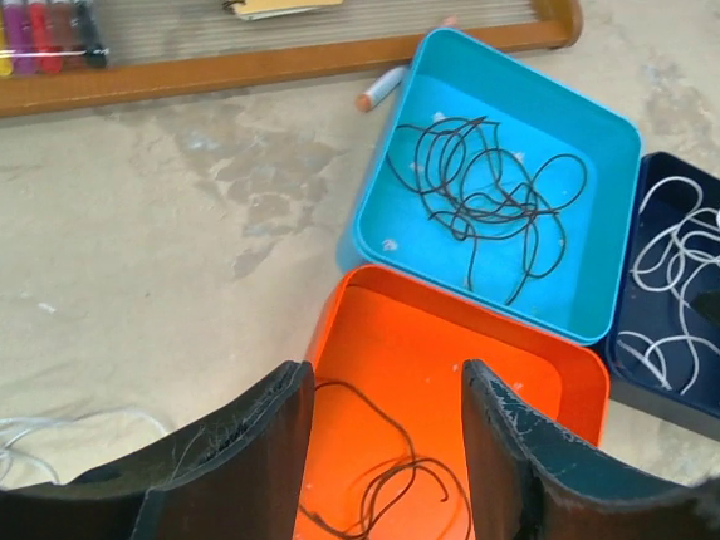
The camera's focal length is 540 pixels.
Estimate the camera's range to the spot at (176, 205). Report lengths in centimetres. Depth: 36.3 centimetres.
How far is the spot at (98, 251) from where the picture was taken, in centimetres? 34.5 centimetres from the camera.
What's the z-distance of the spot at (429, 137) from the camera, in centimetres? It's roughly 41.5 centimetres from the lens.
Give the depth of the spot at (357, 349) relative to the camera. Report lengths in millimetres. Estimated at 359 millimetres.
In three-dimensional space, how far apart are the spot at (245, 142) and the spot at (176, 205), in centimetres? That's roughly 6.5 centimetres.
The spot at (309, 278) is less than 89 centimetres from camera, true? yes
